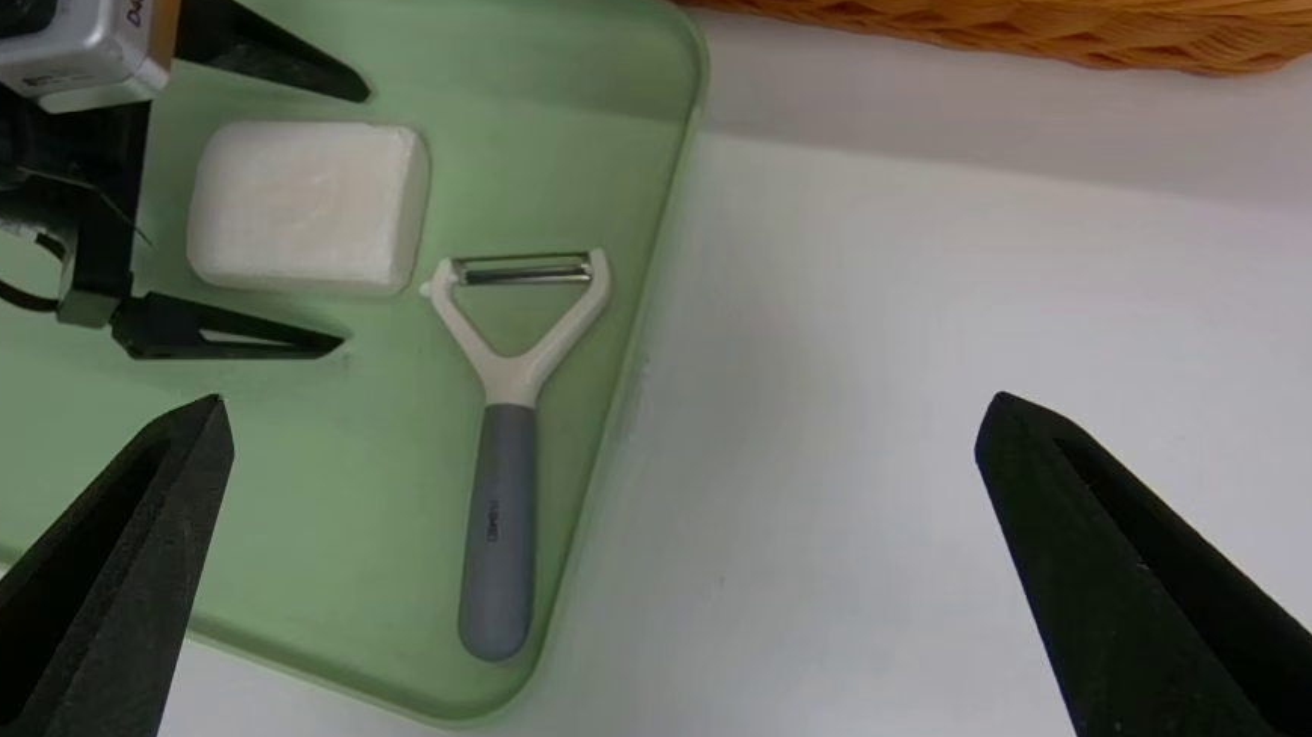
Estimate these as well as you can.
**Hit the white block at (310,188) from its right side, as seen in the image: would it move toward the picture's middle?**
No

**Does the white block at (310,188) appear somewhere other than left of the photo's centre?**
No

